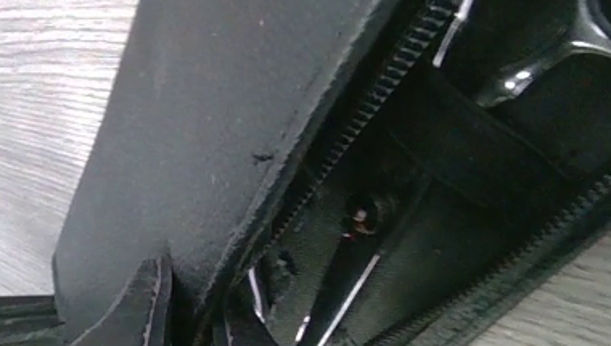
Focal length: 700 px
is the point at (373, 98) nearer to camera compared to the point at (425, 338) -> yes
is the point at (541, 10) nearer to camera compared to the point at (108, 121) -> yes
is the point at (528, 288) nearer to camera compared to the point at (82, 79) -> yes
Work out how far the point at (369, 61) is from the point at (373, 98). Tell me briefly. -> As the crow flies, the point at (369, 61) to the point at (373, 98) is 0.7 centimeters.
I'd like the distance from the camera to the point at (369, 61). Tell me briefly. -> From the lens, the point at (369, 61) is about 10.5 centimeters away.
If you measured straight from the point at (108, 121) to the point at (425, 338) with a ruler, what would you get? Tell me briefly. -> The straight-line distance between the point at (108, 121) and the point at (425, 338) is 9.9 centimeters.
